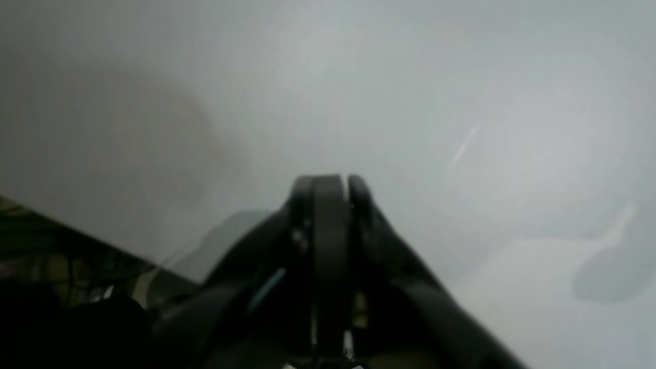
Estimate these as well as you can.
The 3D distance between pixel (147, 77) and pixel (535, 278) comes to 166 millimetres.
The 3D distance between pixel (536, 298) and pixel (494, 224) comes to 31 millimetres.
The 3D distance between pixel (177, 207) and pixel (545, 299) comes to 142 millimetres.
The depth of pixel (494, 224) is 157 millimetres.
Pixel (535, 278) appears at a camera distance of 153 millimetres.
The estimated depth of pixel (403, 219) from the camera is 160 millimetres.
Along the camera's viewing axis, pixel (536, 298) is 153 millimetres out.
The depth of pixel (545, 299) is 152 millimetres.
